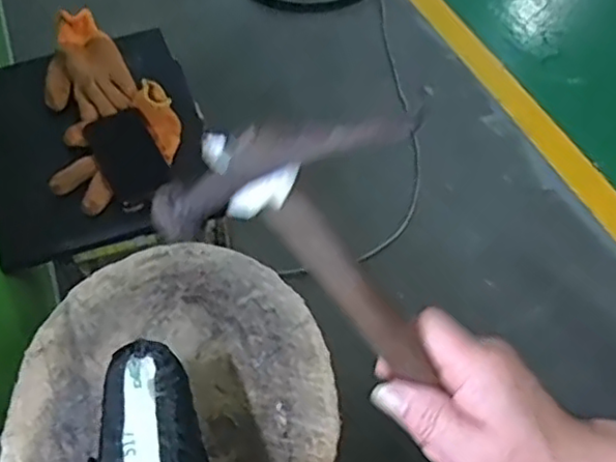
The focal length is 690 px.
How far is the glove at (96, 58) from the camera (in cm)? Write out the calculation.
Opposite edges: (86, 8), (86, 122)
Physical size ≈ 16.6 cm
Size in pixels = 122 − 8 = 114 px
Depth = focal length × physical size ÷ size in pixels = 690 × 16.6 ÷ 114 = 100.5 cm
